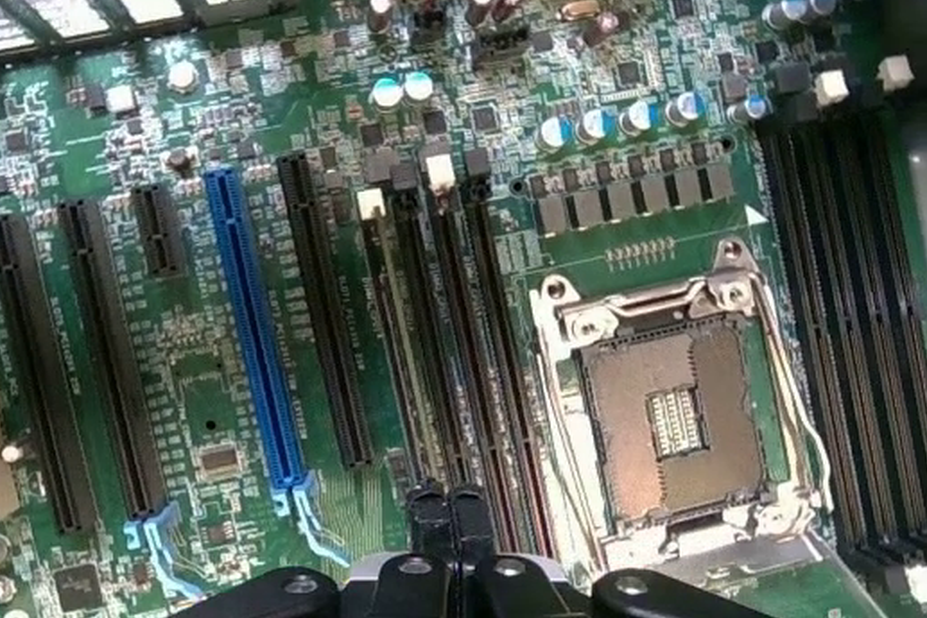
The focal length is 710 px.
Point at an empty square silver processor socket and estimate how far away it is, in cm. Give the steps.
Position in the image: (678, 416)
Edges: (659, 283), (708, 557)
Span in the image = √((708 − 659)² + (557 − 283)²) = 278 px
Physical span ≈ 8.3 cm
Depth = focal length × physical span / span in the image = 710 × 8.3 / 278 = 21.2 cm
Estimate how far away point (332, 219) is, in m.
0.205
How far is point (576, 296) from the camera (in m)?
0.211
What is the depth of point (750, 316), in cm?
21.5
